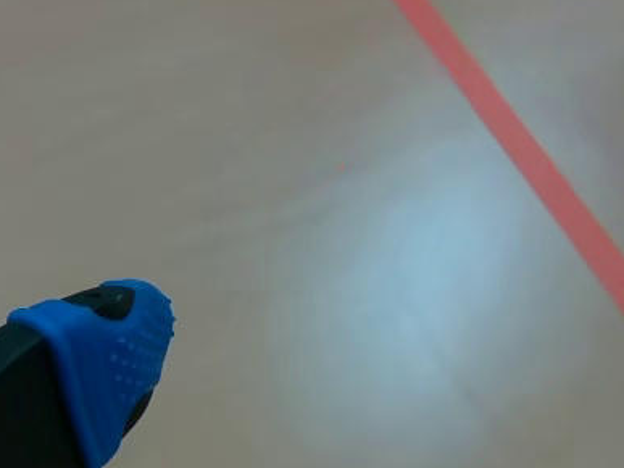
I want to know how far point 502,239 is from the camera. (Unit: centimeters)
about 29.9 cm
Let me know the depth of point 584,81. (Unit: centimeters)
about 34.3 cm
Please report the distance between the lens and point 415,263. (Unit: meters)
about 0.296 m
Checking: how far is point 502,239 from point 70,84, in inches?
about 9.5 in
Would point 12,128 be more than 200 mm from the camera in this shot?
yes
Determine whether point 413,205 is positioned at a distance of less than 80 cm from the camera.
yes
